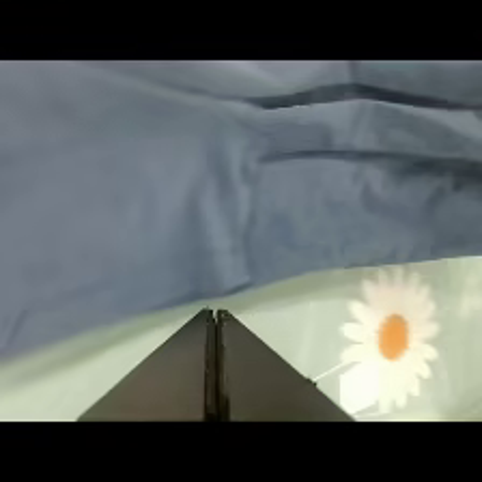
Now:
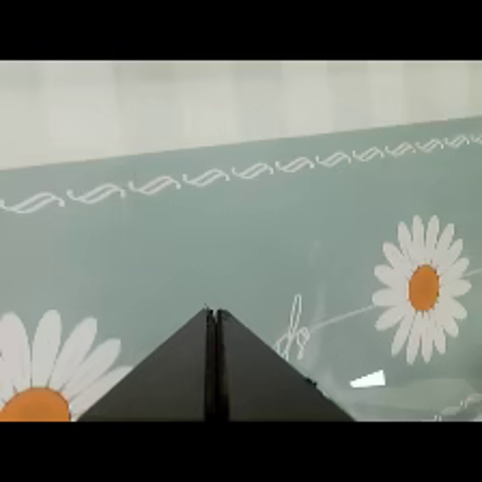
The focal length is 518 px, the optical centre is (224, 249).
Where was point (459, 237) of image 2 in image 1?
[424, 282]
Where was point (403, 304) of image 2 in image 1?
[373, 356]
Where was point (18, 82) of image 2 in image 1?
out of view
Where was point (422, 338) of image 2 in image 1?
[396, 385]
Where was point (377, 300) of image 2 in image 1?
[349, 356]
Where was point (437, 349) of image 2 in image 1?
[412, 393]
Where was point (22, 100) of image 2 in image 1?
out of view
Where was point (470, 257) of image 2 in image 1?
[436, 299]
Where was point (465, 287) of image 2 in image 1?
[434, 328]
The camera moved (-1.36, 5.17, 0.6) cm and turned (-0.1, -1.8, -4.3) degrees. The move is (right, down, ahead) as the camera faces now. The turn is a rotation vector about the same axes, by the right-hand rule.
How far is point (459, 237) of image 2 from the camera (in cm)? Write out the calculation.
In image 1: (424, 282)
Lens distortion: small
With the camera's turn undone = (424, 282) rotated by (0.1, 1.8, 4.3) degrees = (440, 297)
Disparity in y = 297 - 237 = 60 px
Pixels from centre = 297 - 249 = 48 px
Depth = (focal length * move down - pixels from centre * move ahead) / disparity = (518 * 5.17 - 48 * 0.6) / 60 = (2678.06 - 28.8) / 60 = 2649.26 / 60 = 44.2 cm
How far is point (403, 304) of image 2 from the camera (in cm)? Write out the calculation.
In image 1: (373, 356)
Lens distortion: small
With the camera's turn undone = (373, 356) rotated by (0.1, 1.8, 4.3) degrees = (382, 368)
Disparity in y = 368 - 304 = 64 px
Pixels from centre = 368 - 249 = 119 px
Depth = (focal length * move down - pixels from centre * move ahead) / disparity = (518 * 5.17 - 119 * 0.6) / 64 = (2678.06 - 71.4) / 64 = 2606.66 / 64 = 40.7 cm
